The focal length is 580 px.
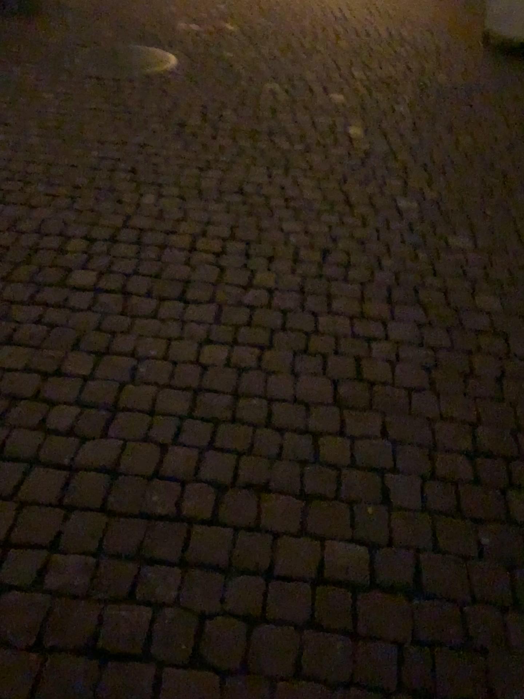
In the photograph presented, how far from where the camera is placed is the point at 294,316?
6.43ft

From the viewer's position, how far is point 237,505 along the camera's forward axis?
1451mm

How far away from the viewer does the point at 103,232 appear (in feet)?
7.64

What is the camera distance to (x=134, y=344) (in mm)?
1853

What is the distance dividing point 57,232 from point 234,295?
0.83 meters

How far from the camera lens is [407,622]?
48.6 inches

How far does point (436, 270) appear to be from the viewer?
2271 millimetres

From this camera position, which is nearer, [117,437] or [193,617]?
[193,617]

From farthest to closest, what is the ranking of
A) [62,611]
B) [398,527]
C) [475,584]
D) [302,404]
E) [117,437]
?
[302,404], [117,437], [398,527], [475,584], [62,611]

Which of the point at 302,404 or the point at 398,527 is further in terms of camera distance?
the point at 302,404

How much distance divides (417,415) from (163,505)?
0.77m

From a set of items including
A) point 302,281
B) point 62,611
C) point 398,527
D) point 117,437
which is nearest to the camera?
point 62,611

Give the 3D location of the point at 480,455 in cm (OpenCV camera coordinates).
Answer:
(63, 33, 167)

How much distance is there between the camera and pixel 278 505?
4.73ft

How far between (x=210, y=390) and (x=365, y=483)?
52cm

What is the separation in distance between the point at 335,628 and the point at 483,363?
1039 mm

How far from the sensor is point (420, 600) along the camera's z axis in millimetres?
1268

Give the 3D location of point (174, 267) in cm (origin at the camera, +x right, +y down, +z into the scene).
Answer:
(-32, -28, 216)

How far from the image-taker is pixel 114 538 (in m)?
1.35

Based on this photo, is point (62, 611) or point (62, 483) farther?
point (62, 483)

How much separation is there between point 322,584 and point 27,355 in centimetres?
112

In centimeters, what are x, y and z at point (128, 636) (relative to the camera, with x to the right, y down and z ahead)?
(-27, 60, 120)

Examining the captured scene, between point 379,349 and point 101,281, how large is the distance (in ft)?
3.31
